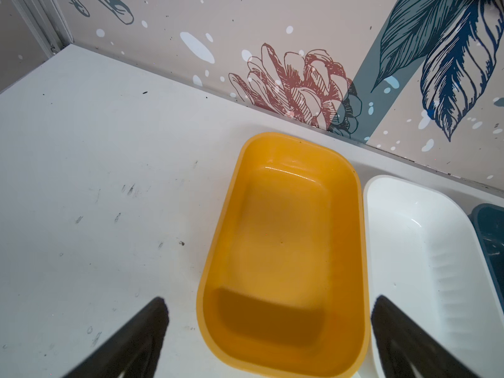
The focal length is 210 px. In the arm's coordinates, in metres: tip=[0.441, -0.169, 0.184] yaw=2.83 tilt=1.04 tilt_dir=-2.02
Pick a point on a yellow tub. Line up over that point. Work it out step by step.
Yellow tub: at (283, 315)
Spot straight below the gripper: (231, 318)
Offset right in the picture ≈ 0.059 m
Offset up in the picture ≈ 0.003 m
Picture right, in the arm's axes = (cos(yaw), sin(yaw)) = (cos(2.83), sin(2.83)) = (-0.952, 0.307)
Picture up, in the arm's axes = (-sin(yaw), cos(yaw)) = (-0.307, -0.952)
Move = offset right · picture right + offset up · picture up = 0.059 · (-0.952, 0.307) + 0.003 · (-0.307, -0.952) = (-0.057, 0.015) m
Target = tip + move = (0.441, -0.169) + (-0.057, 0.015) = (0.384, -0.154) m
Length of the move = √((-0.057)² + 0.015²) = 0.059 m
Lined up before the move (within 0.02 m)? 0.059 ≥ 0.02, so no
